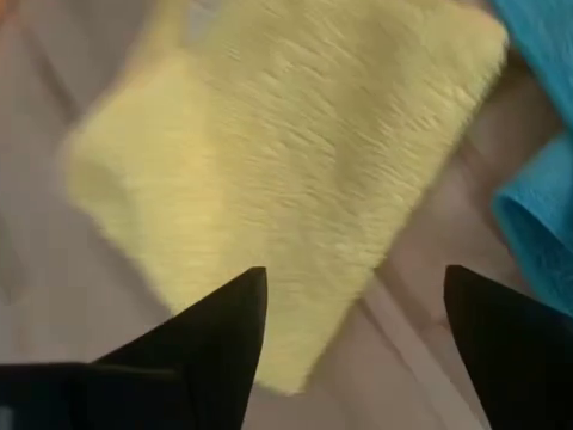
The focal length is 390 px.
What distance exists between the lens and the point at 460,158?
12.8 centimetres

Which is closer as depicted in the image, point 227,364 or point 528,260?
point 227,364

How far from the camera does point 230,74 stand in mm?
167

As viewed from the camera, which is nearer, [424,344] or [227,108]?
[424,344]

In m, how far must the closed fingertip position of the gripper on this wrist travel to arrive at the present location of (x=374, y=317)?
0.042

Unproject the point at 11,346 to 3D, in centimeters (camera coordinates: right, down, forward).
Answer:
(-16.4, 7.9, 24.8)

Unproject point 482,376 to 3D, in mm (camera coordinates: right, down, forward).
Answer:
(43, 36, 81)

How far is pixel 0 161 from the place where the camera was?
0.258 metres

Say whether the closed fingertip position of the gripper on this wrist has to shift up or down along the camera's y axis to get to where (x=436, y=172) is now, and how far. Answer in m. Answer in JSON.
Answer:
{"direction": "up", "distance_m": 0.033}

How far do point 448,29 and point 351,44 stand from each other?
34 millimetres

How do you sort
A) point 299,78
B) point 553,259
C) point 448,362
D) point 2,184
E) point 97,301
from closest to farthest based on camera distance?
point 553,259 → point 448,362 → point 299,78 → point 97,301 → point 2,184

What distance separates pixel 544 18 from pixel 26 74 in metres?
0.273

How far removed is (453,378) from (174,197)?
5.20 inches

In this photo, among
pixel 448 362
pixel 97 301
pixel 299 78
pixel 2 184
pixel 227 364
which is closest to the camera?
pixel 227 364

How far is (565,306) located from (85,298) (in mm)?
220

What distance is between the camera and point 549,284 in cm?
10.9

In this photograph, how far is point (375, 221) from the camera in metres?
0.142

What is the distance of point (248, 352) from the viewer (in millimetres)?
88

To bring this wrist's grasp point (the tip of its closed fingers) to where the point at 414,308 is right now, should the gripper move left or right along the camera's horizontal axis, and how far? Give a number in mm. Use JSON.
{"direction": "right", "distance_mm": 25}

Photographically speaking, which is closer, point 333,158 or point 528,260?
point 528,260

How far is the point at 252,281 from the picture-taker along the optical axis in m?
0.093

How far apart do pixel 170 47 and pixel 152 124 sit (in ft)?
0.128

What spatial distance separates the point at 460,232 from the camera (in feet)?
0.420

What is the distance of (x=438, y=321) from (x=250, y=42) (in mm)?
132

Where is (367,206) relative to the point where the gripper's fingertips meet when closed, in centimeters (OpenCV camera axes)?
(0.9, -2.2, 3.6)

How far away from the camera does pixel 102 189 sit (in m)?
0.184

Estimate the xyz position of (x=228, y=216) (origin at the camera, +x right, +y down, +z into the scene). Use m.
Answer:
(-0.025, 0.001, 0.171)
